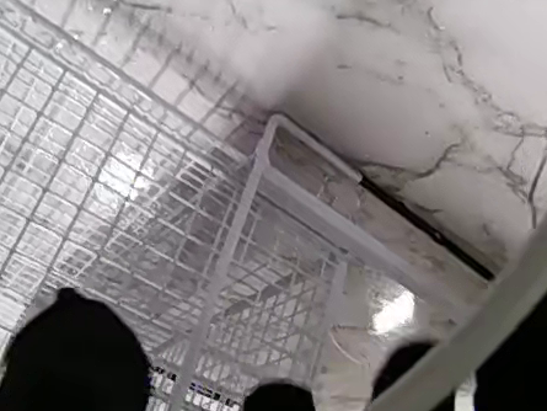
Next: the point at (x=441, y=302) or the point at (x=473, y=42), which is closer to the camera?
(A) the point at (x=441, y=302)
(B) the point at (x=473, y=42)
B
If you stretched a string from the point at (x=105, y=78) straight to the point at (x=441, y=302), how long would it be?
(A) 8.2 centimetres
(B) 12.4 centimetres
(C) 28.1 centimetres
(D) 18.7 centimetres
D
farther from camera: the point at (x=285, y=38) or the point at (x=44, y=211)?
(A) the point at (x=285, y=38)
(B) the point at (x=44, y=211)
B
How far away does the point at (x=504, y=103) sit from the point where this was shot?
(A) 26.0 centimetres
(B) 17.1 centimetres
A
